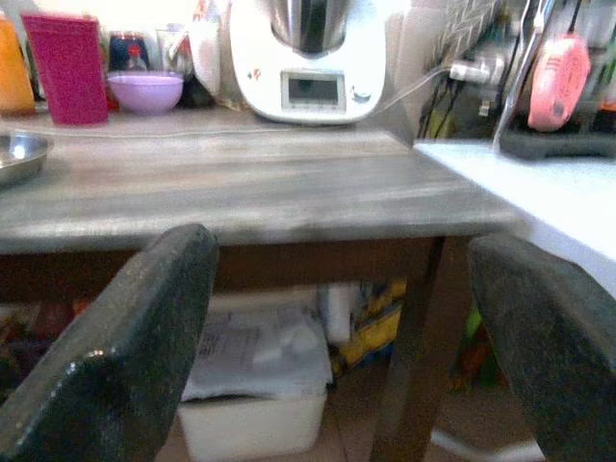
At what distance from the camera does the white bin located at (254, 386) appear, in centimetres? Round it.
around 78 cm
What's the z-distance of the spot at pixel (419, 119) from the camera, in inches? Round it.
around 41 in
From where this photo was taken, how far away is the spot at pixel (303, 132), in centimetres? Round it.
around 71 cm
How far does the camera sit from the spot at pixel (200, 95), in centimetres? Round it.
around 84 cm
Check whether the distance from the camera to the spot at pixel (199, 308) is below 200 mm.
yes
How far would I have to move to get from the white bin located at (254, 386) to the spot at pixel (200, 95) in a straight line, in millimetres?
around 614 mm
